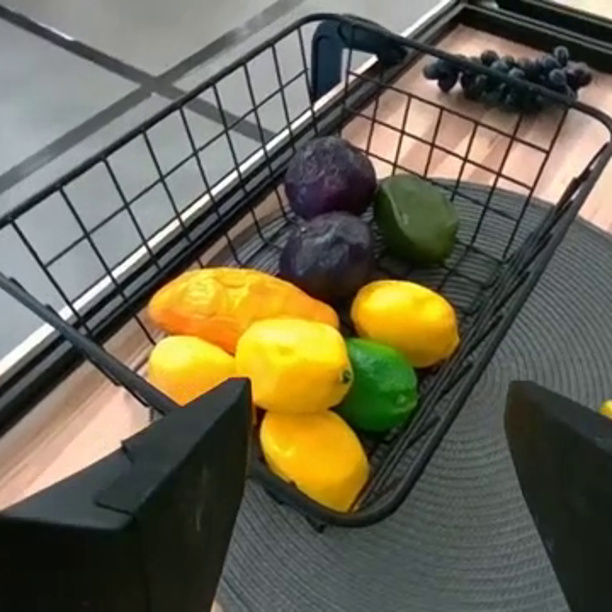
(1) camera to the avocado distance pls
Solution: 39.2 cm.
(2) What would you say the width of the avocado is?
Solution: 6.0 cm.
